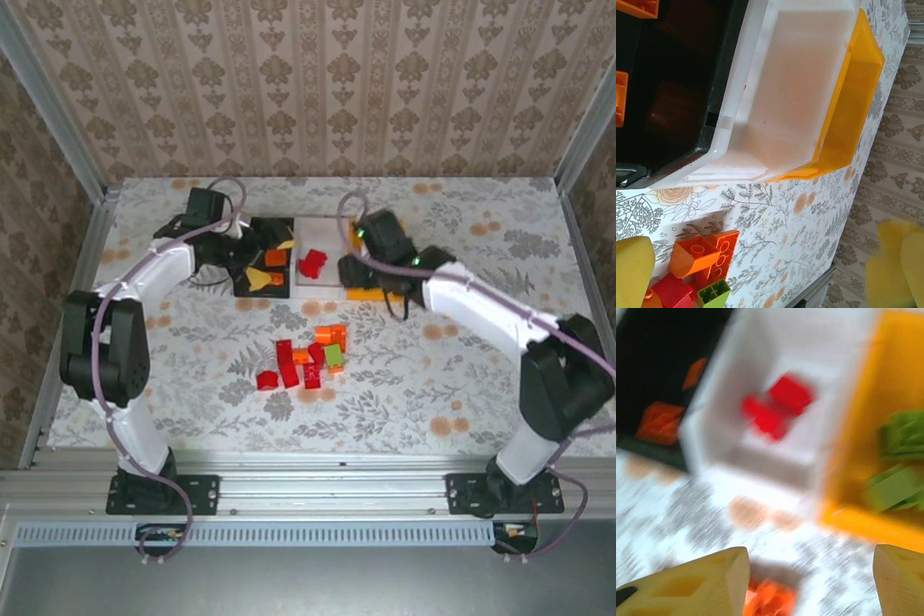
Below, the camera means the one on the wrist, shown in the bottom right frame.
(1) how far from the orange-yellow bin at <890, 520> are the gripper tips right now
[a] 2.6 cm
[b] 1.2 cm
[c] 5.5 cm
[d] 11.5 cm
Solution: d
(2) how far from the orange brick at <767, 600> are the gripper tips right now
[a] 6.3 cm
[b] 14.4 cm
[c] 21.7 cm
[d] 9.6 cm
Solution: b
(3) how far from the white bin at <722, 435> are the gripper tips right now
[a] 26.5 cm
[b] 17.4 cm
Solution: b
